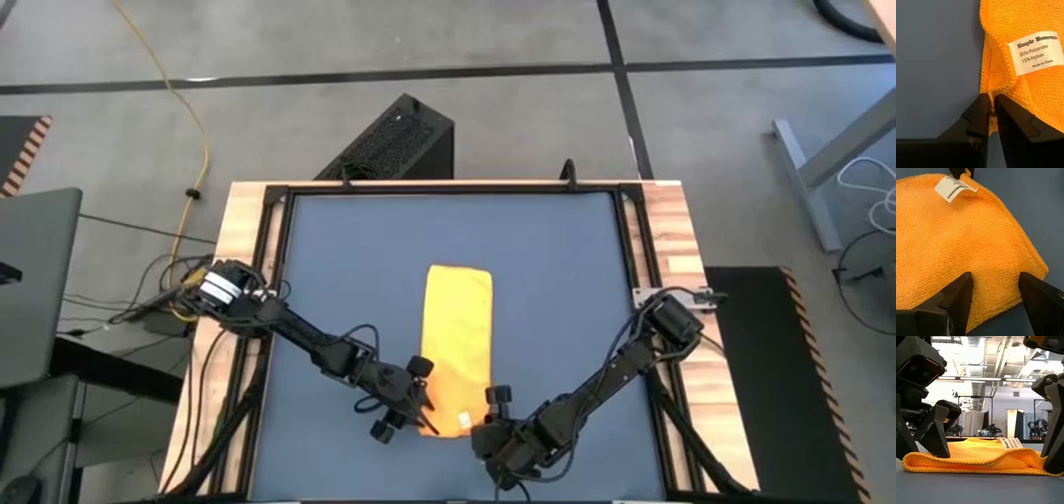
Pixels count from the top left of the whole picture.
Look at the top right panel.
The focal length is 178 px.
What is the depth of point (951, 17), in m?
0.119
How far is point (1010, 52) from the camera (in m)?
0.117
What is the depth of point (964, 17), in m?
0.121
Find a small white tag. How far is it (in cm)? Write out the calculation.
Position in the image: (1038, 53)
Opposite edges: (1011, 58), (1060, 46)
Apparent size = √((1060 − 1011)² + (58 − 46)²) = 50 px
Actual size ≈ 3.2 cm
Distance = focal length × actual size ÷ apparent size = 178 × 3.2 ÷ 50 = 11.4 cm
